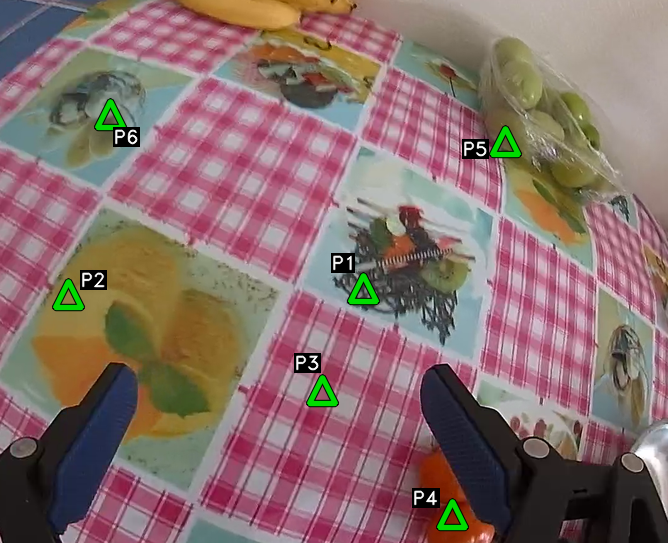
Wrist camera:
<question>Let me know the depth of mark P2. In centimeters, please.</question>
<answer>Roughly 16.9 cm</answer>
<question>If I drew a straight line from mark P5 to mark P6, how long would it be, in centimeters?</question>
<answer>Roughly 32.6 cm</answer>
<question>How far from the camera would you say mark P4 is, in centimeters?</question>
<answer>Roughly 16.2 cm</answer>
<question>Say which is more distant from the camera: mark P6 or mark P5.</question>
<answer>Mark P5</answer>
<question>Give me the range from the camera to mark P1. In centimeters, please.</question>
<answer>Roughly 22.4 cm</answer>
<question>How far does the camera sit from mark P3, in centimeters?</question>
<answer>Roughly 19.4 cm</answer>
